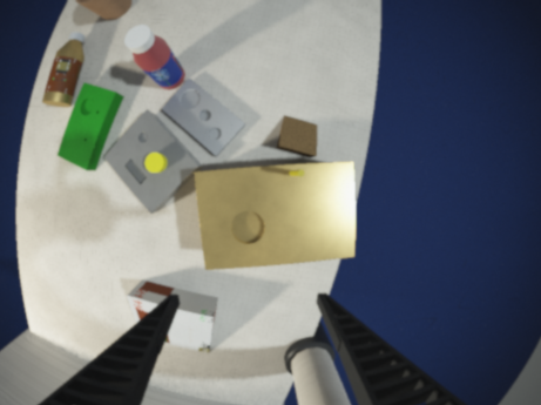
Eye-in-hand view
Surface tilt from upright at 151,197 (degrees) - 90 deg
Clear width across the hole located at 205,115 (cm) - 1.7 cm
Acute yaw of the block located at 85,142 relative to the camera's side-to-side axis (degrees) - 66 deg
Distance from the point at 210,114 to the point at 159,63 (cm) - 10.8 cm
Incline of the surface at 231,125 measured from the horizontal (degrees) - 1 deg
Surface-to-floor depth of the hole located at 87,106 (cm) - 0.5 cm
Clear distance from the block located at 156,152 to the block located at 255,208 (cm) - 0.9 cm
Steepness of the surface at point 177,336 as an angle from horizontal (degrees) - 26 deg
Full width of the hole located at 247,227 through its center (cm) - 3.8 cm
